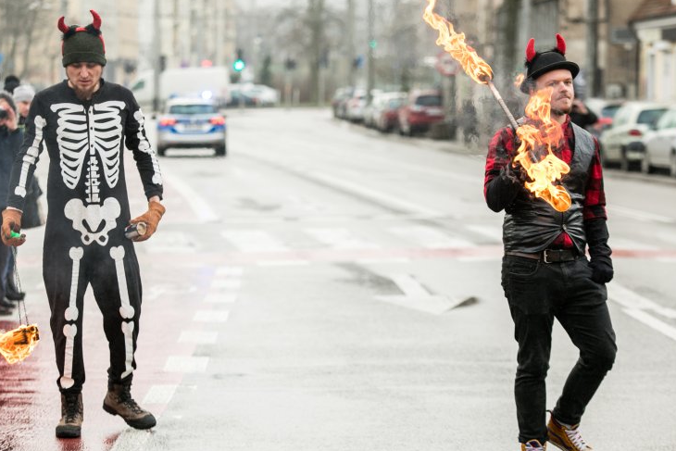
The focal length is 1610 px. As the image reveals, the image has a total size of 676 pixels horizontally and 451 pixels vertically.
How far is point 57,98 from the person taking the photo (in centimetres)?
760

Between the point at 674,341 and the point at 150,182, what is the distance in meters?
4.42

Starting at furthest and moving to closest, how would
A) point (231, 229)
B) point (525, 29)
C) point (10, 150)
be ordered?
1. point (525, 29)
2. point (231, 229)
3. point (10, 150)

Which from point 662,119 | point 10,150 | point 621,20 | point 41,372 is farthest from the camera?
point 621,20

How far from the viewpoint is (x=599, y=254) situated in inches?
268

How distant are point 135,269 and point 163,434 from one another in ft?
2.64

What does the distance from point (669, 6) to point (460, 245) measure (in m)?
34.8

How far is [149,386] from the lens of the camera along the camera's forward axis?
9.00 meters

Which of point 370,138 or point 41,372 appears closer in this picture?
point 41,372

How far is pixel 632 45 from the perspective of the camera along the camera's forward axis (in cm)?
5626

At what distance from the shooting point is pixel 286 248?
58.5ft

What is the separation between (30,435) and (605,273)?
2795 millimetres

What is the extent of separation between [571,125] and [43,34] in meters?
65.5

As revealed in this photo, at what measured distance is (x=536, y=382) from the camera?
686 centimetres

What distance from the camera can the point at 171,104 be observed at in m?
42.3

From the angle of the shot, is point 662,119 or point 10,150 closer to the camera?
point 10,150

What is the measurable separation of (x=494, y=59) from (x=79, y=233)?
451 inches

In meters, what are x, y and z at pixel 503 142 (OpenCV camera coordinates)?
(0.69, -0.35, 6.74)

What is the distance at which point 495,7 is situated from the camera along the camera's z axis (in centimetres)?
5319

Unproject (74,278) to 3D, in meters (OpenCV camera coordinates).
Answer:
(-1.25, 0.25, 7.65)

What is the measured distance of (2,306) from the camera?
12.1m

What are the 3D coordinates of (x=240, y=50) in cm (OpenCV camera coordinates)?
(-451, -808, 7457)

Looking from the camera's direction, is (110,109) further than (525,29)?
No
